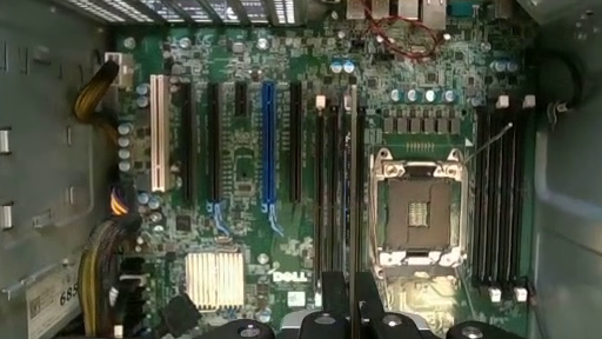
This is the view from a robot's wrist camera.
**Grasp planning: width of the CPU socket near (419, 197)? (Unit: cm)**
7.5

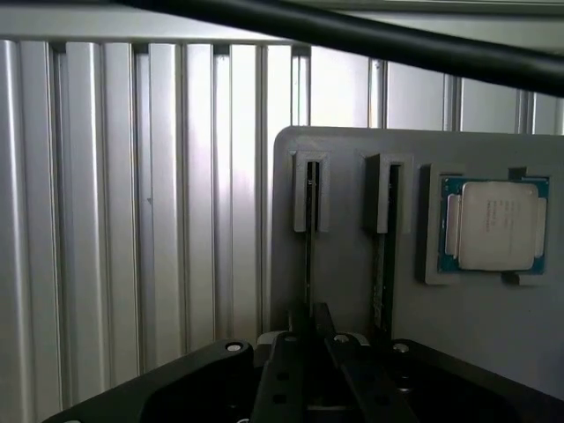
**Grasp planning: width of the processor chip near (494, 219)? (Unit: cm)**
5.0

